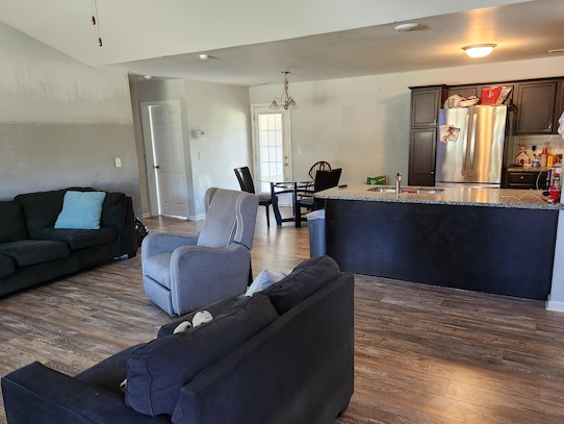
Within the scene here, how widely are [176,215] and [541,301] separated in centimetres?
599

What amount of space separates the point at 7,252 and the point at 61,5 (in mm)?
2490

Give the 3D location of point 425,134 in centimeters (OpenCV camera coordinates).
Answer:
(209, -112, 612)

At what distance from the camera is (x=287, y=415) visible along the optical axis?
153 centimetres

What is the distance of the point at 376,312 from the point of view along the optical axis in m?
3.36

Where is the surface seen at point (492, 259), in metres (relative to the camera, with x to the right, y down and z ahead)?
(1.82, 0.42, 3.58)

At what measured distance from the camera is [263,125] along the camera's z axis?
8586 millimetres

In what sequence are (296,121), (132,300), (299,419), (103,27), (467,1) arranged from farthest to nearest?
(296,121) → (103,27) → (132,300) → (467,1) → (299,419)

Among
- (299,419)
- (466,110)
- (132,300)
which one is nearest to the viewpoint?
(299,419)

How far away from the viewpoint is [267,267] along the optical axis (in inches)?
180

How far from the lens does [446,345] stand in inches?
110

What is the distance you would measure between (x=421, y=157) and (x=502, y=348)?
390 cm

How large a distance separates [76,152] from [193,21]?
237 centimetres

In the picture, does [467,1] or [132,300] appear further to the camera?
[132,300]

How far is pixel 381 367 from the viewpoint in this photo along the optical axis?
254 cm

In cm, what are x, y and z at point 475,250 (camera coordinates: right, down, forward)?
(170, 34, 365)

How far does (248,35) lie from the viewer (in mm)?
4106

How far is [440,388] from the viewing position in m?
2.32

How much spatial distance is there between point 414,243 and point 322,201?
95.2 inches

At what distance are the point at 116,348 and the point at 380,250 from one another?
8.19ft

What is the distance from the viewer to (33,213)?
4.62m

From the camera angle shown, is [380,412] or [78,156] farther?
[78,156]

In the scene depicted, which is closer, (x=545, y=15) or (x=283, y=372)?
(x=283, y=372)
